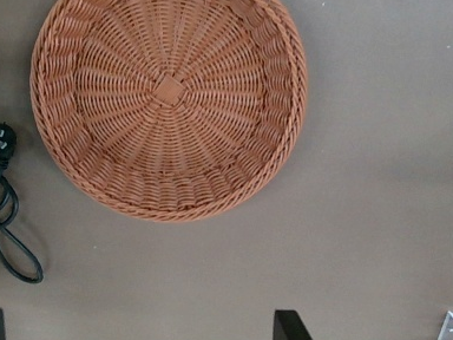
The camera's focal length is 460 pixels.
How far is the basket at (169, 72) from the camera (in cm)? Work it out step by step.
Actual size ≈ 28.8 cm
Edges: (31, 83), (306, 83)
Size in pixels = 306 - 31 = 275 px
Distance = focal length * actual size / size in pixels = 460 * 28.8 / 275 = 48.2 cm
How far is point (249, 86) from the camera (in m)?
0.52
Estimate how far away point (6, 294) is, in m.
0.64
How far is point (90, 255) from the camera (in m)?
0.62
